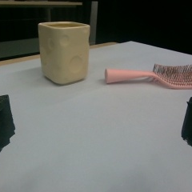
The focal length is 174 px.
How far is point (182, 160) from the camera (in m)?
0.194
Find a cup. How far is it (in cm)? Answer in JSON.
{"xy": [65, 51], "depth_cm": 31.2}
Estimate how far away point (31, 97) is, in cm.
30.1
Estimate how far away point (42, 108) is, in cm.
27.4
